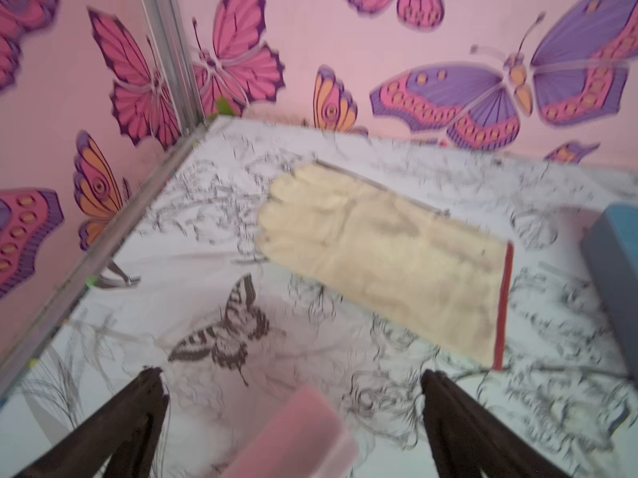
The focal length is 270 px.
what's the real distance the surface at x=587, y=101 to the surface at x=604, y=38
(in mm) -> approx. 66 mm
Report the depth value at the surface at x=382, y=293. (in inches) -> approx. 9.3 in
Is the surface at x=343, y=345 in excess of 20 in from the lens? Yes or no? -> no
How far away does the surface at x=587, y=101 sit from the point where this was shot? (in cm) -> approx. 36.6 cm
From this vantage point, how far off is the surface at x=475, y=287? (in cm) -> approx. 25.2 cm
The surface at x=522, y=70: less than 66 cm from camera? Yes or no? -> yes
